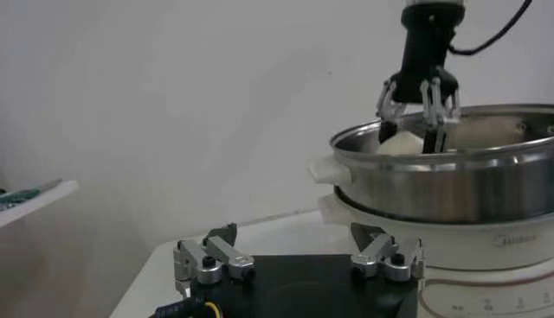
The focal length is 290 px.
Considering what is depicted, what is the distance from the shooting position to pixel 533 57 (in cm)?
68.0

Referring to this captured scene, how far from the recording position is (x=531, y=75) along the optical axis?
0.69 metres

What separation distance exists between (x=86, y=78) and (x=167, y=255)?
0.43 metres

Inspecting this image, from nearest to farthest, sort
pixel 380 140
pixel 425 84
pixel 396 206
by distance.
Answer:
pixel 396 206
pixel 425 84
pixel 380 140

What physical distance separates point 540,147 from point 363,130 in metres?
0.26

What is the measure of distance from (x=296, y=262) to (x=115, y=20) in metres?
0.66

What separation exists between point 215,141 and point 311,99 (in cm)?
24.5

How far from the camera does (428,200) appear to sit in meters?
0.28

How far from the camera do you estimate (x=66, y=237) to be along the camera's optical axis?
691 mm

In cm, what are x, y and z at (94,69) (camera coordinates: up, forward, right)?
(20.1, 61.4, -40.3)

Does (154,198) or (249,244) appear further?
(154,198)

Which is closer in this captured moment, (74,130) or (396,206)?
(396,206)

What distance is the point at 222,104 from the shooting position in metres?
0.65

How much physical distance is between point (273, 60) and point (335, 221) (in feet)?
1.36

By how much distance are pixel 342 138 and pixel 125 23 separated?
0.52 metres

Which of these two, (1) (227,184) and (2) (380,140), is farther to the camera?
(1) (227,184)

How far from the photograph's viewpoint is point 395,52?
656mm

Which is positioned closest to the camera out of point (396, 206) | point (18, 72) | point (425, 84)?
point (396, 206)

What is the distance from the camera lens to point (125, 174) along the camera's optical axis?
672 millimetres

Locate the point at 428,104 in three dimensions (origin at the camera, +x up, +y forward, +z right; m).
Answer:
(0.067, 0.327, 0.171)

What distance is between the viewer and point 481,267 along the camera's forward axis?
28.2cm

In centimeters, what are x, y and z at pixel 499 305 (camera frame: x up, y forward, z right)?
(-14.5, 28.4, 22.1)

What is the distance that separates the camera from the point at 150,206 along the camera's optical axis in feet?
2.28
